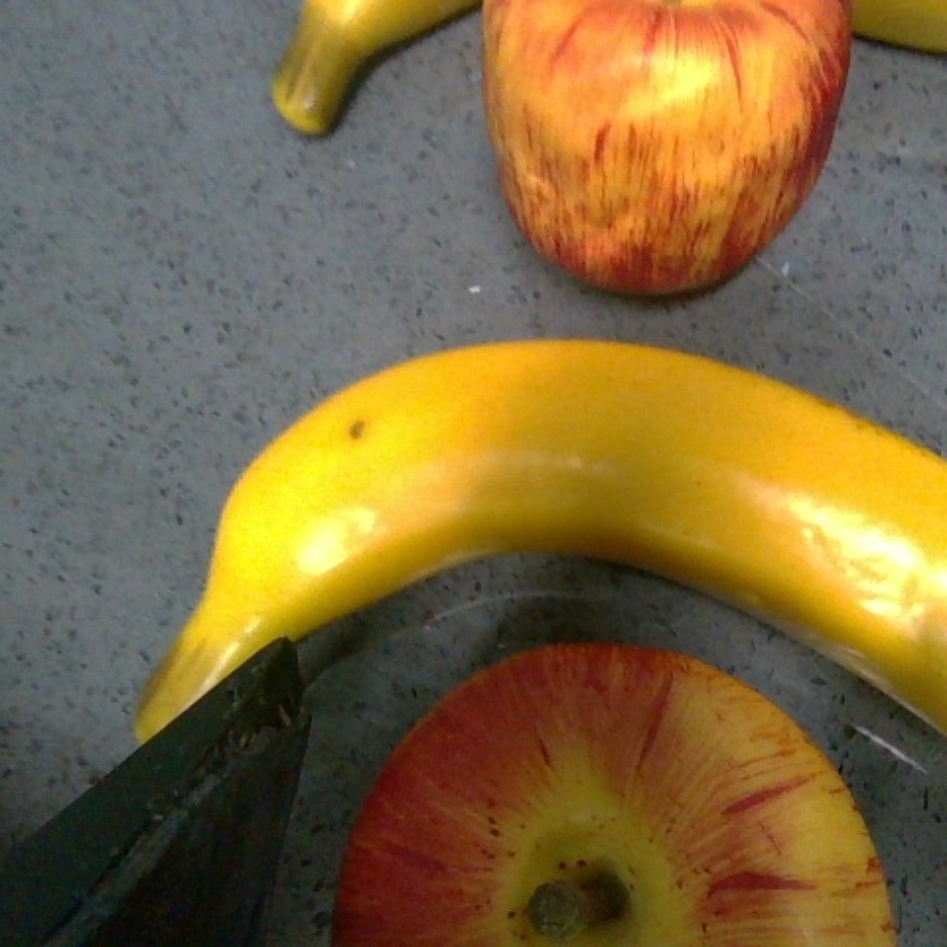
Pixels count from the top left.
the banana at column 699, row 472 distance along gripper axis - 0.035 m
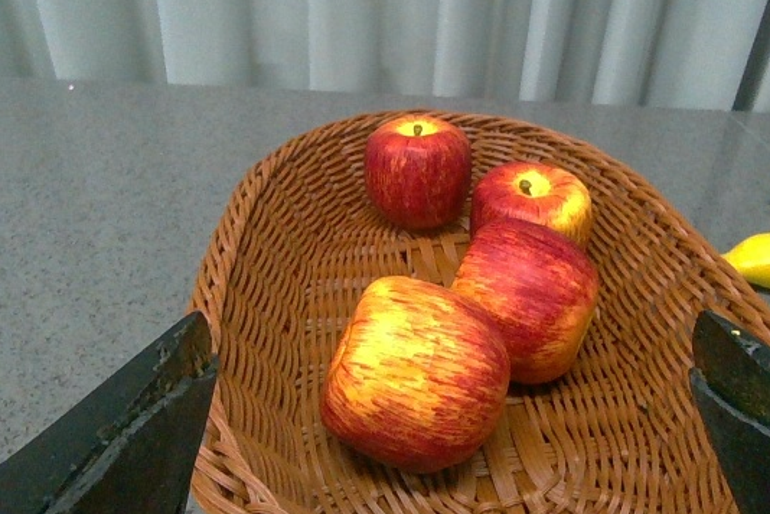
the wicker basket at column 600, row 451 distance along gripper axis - 0.076 m
